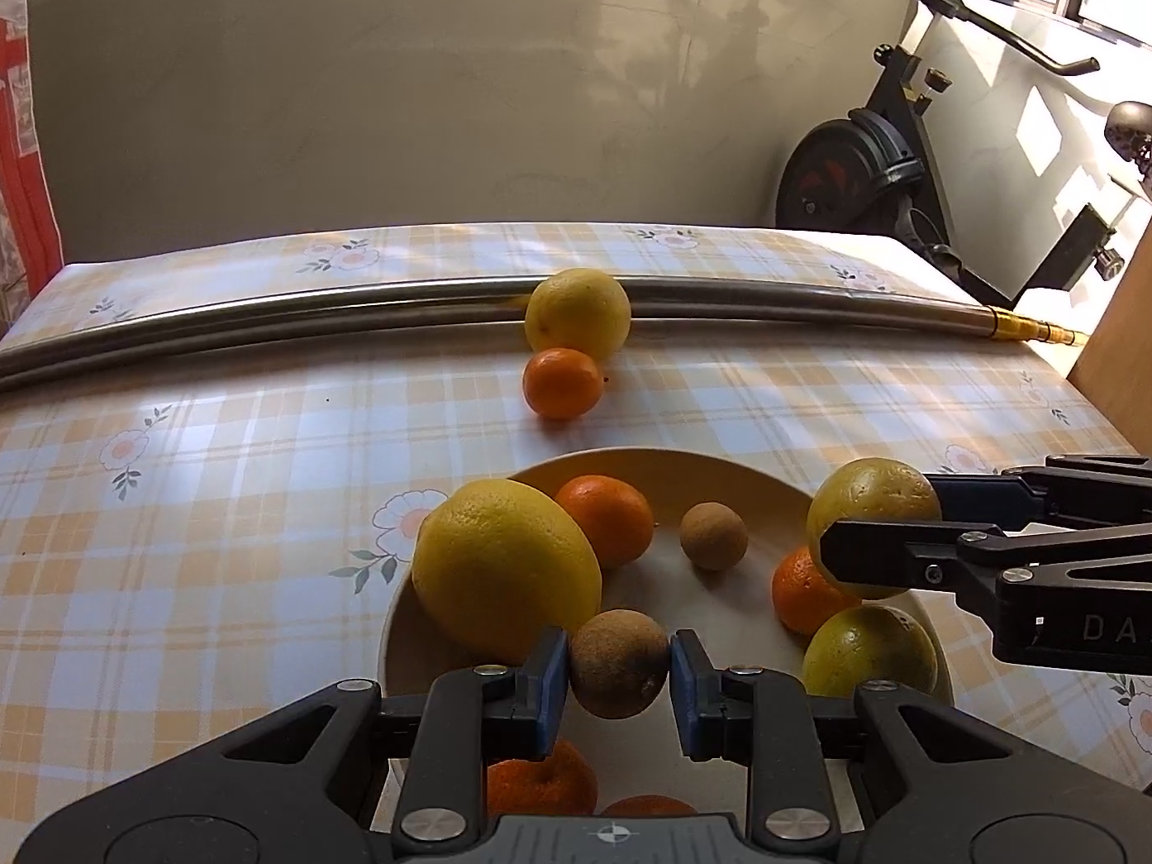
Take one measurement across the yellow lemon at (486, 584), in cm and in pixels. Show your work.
Physical span ≈ 5.3 cm
Endpoints: (438, 625), (569, 516)
Span in the image = √((569 - 438)² + (625 - 516)²) = 170 px
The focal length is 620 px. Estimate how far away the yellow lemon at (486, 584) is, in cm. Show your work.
Depth = focal length × physical span / span in the image = 620 × 5.3 / 170 = 19.3 cm
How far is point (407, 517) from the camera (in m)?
0.253
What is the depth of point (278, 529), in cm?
23.6
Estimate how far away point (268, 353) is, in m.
0.319
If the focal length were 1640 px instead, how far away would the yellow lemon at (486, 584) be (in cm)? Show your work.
Depth = focal length × physical span / span in the image = 1640 × 5.3 / 170 = 51.1 cm
